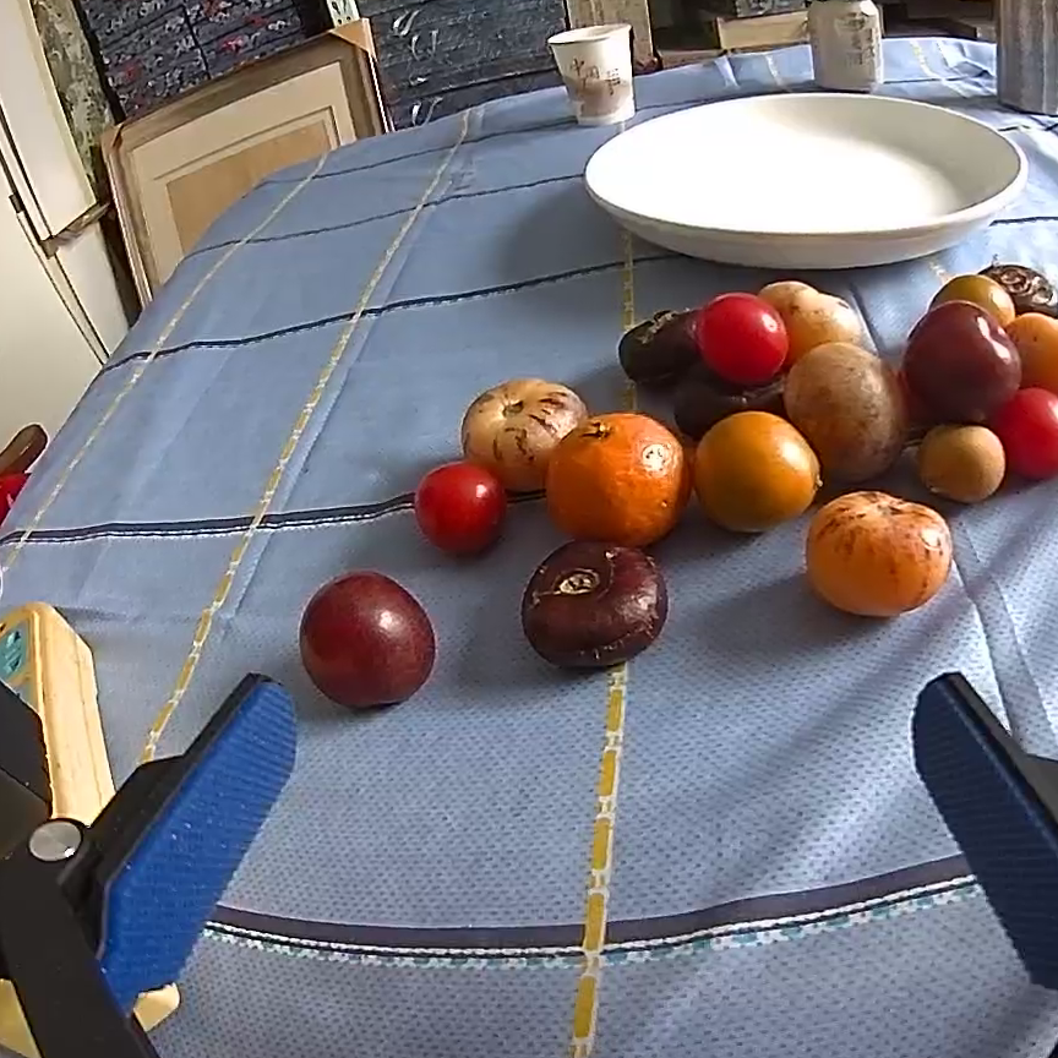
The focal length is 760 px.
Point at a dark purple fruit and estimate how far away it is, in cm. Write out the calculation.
Position in the image: (596, 603)
Edge pixels: (522, 604), (666, 604)
Apparent size = 666 − 522 = 144 px
Real size ≈ 4.1 cm
Depth = focal length × real size / apparent size = 760 × 4.1 / 144 = 21.6 cm
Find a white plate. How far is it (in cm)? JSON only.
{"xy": [794, 176], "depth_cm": 43.9}
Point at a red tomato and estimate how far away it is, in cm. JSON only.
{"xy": [1039, 431], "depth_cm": 21.7}
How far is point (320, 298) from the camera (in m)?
0.444
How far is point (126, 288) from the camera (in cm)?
145.4
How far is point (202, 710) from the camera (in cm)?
22.1
